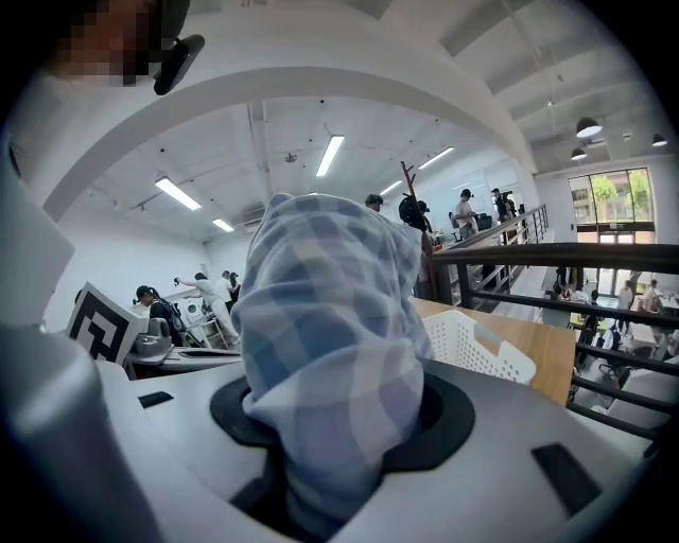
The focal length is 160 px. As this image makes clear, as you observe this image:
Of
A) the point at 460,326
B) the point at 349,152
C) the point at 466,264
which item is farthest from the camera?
the point at 349,152

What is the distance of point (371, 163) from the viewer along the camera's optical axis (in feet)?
14.57

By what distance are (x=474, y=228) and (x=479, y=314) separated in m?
3.23

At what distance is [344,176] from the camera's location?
4911mm

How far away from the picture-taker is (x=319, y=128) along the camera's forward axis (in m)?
2.47

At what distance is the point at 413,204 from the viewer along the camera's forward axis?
1.04m

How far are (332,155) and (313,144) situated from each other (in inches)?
43.79

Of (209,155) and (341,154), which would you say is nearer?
(209,155)

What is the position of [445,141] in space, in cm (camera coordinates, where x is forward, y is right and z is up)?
(342.1, 309.5, 389.3)

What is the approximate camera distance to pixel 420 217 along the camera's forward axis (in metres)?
1.05

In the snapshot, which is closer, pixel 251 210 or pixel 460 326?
pixel 460 326

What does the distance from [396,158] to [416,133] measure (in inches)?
49.72

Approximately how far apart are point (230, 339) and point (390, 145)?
6.24m

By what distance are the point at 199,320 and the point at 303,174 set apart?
438.6 cm

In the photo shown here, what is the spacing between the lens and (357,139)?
3102 millimetres

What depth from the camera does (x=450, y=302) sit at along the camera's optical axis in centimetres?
88.0

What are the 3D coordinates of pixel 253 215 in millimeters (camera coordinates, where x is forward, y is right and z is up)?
(4747, -2901, 1893)

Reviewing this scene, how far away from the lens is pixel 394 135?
314.4 cm

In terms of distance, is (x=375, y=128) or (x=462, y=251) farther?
(x=375, y=128)

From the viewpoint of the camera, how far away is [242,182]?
3.08m

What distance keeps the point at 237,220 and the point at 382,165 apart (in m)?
5.22

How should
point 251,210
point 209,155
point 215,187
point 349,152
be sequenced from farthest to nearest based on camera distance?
point 251,210, point 349,152, point 215,187, point 209,155

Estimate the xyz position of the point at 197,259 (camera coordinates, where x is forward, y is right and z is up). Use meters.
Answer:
(4.054, -4.511, 0.428)
